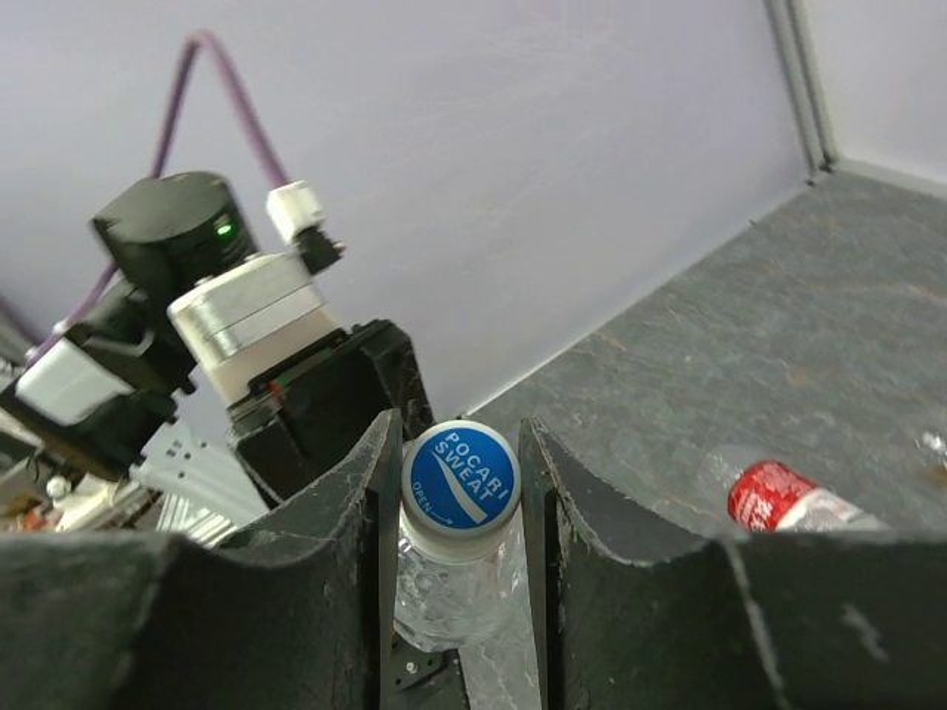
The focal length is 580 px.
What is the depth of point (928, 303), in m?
0.560
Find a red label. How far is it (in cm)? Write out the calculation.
Pixel: (764, 494)
Opposite edges: (738, 521), (790, 469)
Apparent size = √((790 − 738)² + (521 − 469)²) = 74 px
Actual size ≈ 5.9 cm
Distance from the camera = focal length × actual size ÷ apparent size = 580 × 5.9 ÷ 74 = 46.2 cm
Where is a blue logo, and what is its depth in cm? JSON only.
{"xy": [465, 454], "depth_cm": 11.3}
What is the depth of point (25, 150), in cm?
63.1
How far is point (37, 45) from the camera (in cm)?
58.8
